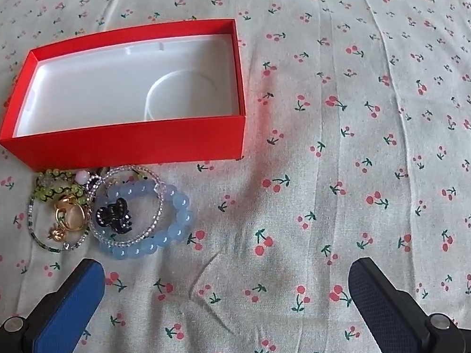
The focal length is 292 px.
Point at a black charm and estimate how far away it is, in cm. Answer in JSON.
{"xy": [115, 217], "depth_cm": 19.2}
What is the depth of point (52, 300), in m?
0.074
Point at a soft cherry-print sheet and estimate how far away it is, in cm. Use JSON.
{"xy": [333, 94], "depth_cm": 23.3}
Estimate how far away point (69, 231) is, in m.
0.199
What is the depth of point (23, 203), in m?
0.205
